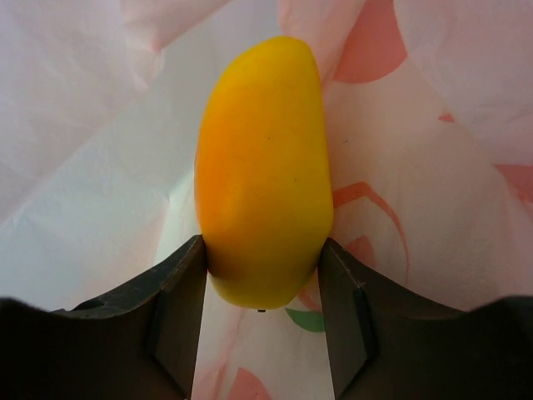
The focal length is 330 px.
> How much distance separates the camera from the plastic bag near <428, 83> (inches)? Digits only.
5.3
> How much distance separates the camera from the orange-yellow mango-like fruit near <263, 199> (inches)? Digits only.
4.8
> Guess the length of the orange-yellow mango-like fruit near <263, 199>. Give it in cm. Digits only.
10.5
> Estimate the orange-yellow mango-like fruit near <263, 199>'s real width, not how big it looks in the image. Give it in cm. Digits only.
5.4
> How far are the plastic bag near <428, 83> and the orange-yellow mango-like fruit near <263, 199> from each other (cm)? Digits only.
8.5
